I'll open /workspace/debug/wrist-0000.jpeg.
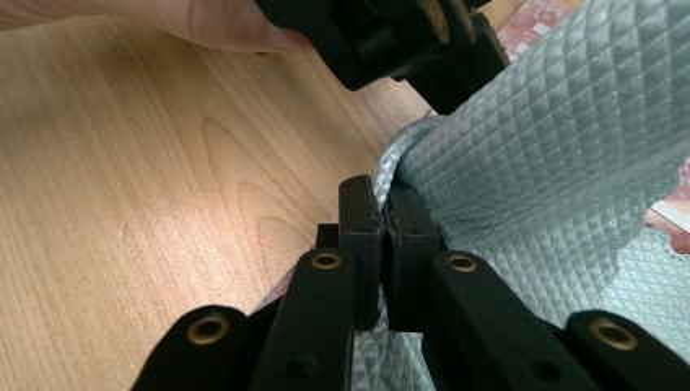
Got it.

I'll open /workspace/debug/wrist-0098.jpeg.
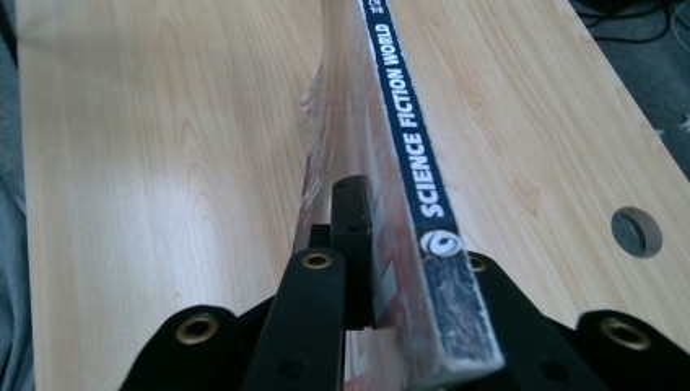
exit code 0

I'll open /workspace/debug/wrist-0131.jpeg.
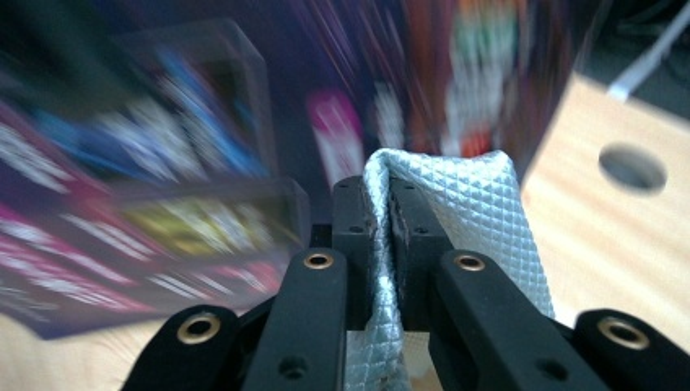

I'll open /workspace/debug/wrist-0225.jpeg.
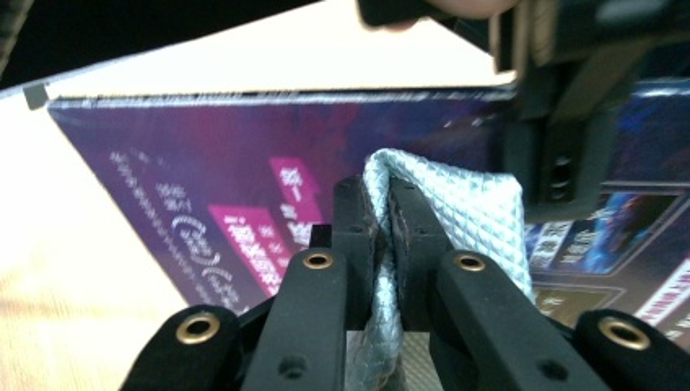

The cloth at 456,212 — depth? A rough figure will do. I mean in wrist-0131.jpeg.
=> 96 mm
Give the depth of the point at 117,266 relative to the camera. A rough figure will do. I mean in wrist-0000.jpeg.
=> 121 mm
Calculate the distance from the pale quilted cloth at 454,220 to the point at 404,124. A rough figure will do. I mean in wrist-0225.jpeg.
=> 35 mm
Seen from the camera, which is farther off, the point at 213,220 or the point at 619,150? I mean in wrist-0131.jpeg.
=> The point at 619,150
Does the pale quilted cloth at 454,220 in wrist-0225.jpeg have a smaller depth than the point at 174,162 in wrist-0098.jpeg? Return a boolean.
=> True
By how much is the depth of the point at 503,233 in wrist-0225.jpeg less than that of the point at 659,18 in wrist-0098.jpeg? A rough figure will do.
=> 1241 mm
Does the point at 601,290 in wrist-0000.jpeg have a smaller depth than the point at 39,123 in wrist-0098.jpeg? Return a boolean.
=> True
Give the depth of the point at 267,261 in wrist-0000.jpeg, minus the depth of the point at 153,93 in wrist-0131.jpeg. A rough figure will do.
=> 38 mm
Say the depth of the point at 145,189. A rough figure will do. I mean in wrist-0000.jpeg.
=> 128 mm
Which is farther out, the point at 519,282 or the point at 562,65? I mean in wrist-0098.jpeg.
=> The point at 562,65
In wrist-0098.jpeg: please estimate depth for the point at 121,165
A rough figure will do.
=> 311 mm
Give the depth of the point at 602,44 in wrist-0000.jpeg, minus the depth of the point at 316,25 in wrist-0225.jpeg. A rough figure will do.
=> -457 mm
